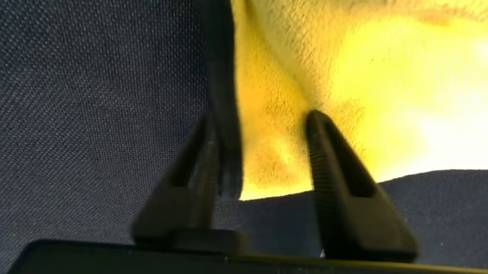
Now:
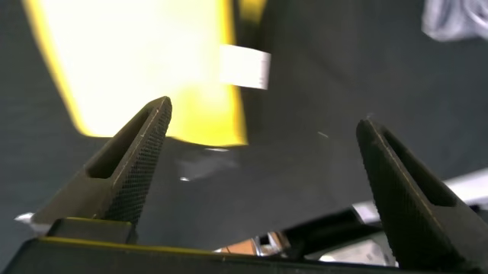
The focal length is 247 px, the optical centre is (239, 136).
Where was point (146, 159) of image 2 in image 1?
on the gripper
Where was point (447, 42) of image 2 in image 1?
out of view
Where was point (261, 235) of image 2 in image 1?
out of view
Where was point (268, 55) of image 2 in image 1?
out of view
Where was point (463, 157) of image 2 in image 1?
out of view
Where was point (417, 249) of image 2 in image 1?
on the gripper
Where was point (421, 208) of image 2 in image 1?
on the gripper
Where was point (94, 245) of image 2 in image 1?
on the gripper
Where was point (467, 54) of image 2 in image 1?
out of view
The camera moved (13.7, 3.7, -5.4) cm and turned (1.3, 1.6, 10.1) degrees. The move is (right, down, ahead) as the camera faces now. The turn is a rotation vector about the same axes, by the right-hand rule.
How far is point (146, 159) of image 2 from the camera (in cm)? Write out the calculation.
In image 1: it moves with the camera, so can't triangulate
Estimated depth ≈ 9.4 cm
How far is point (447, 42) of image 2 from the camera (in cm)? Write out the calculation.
In image 1: out of view, so can't triangulate
Estimated depth ≈ 26.5 cm
